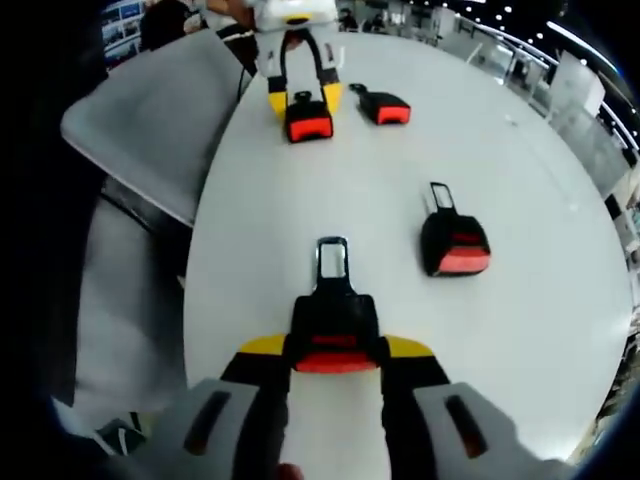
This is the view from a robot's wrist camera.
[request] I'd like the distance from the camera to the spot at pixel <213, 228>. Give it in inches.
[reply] 6.5
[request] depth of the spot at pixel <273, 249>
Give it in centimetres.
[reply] 15.4
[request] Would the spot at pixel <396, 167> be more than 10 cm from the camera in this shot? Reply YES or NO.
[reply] YES
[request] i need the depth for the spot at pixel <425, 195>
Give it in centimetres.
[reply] 17.8
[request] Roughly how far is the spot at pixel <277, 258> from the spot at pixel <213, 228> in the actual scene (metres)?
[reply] 0.068
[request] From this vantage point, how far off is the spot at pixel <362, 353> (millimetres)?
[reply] 103
